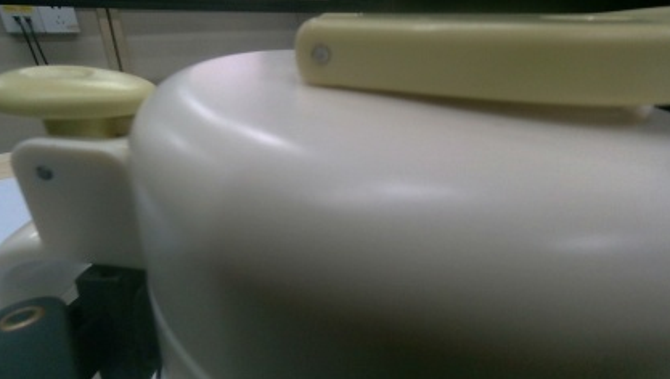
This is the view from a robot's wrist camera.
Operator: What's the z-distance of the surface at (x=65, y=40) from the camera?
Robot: Around 107.9 cm.
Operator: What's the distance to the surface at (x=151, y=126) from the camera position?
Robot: Around 6.1 cm.
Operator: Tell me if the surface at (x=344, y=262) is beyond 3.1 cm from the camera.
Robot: Yes.
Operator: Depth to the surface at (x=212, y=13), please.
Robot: Around 130.7 cm.
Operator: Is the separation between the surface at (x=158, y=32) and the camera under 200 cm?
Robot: Yes.
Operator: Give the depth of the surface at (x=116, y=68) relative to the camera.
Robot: Around 120.5 cm.
